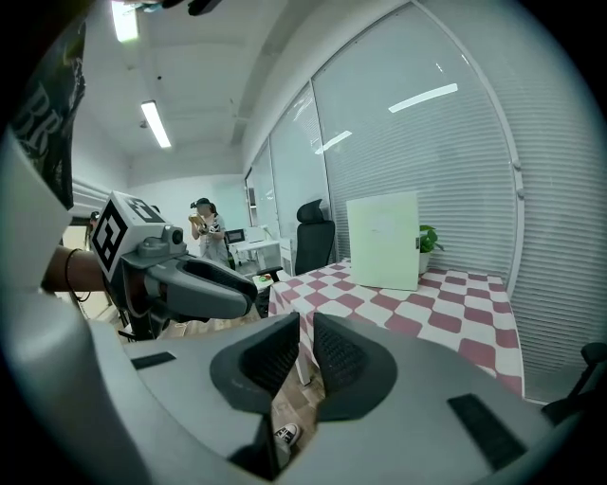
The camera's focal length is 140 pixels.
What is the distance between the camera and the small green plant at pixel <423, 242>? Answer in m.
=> 0.51 meters.
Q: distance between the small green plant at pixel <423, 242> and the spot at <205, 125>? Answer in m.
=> 4.16 meters.
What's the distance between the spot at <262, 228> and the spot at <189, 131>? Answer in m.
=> 3.03 meters.
